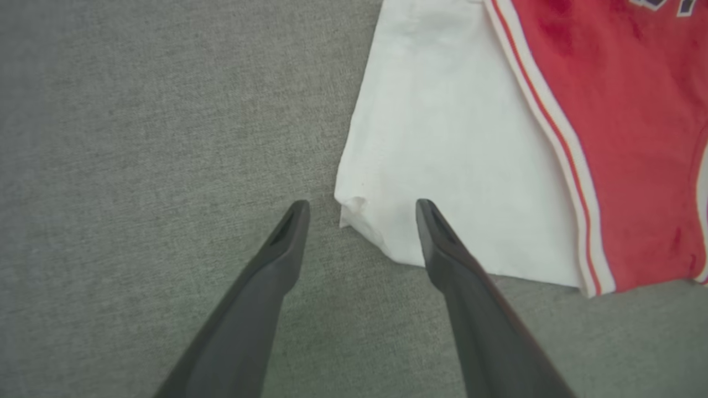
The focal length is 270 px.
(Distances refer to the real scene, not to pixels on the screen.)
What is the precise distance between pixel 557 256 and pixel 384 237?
0.08 meters

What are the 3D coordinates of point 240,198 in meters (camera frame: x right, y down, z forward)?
(-0.048, 0.004, 0.115)

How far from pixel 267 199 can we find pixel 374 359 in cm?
8.2

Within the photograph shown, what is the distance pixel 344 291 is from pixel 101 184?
113mm

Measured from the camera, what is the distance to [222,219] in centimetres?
11.3

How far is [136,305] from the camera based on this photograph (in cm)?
10.7

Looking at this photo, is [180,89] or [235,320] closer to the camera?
[235,320]

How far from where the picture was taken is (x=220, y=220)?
11.3cm

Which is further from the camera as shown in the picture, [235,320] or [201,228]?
[201,228]

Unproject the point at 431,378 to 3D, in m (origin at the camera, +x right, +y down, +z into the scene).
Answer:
(0.035, 0.084, 0.116)

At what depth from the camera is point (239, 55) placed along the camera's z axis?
0.406 feet

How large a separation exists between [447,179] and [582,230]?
0.07m

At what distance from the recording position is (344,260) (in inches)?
4.56

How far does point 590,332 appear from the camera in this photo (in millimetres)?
126

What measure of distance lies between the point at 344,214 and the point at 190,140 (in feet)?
0.24

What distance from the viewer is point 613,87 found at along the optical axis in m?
0.13

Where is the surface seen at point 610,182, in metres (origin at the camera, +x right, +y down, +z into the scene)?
(0.125, -0.003, 0.126)

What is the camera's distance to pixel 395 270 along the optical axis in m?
0.12

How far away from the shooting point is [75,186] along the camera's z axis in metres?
0.11

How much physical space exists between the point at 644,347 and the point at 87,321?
0.26 metres

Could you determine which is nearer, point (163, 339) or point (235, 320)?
point (235, 320)
